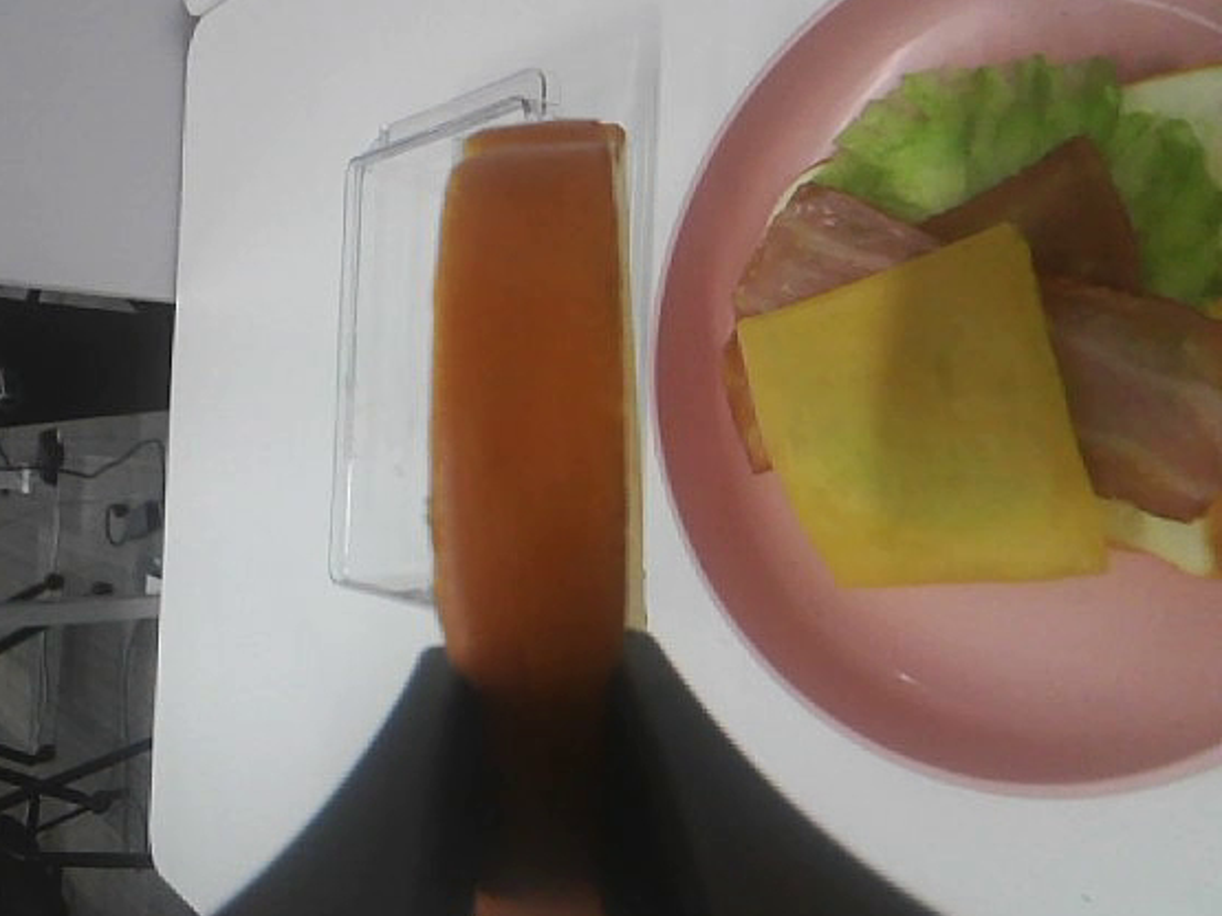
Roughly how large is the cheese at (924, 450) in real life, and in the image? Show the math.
True size: about 7.9 cm
Edge pixels: (876, 274), (960, 579)
Apparent size = sqrt((960 - 876)^2 + (579 - 274)^2) = 316 px
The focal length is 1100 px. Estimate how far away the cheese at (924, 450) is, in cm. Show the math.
Depth = focal length * true size / apparent size = 1100 * 7.9 / 316 = 27.5 cm
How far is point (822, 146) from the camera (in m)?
0.33
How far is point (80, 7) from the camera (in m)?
0.74
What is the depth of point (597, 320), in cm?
10.0
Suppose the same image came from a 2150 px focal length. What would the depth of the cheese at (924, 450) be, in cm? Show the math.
Depth = focal length * true size / apparent size = 2150 * 7.9 / 316 = 53.8 cm
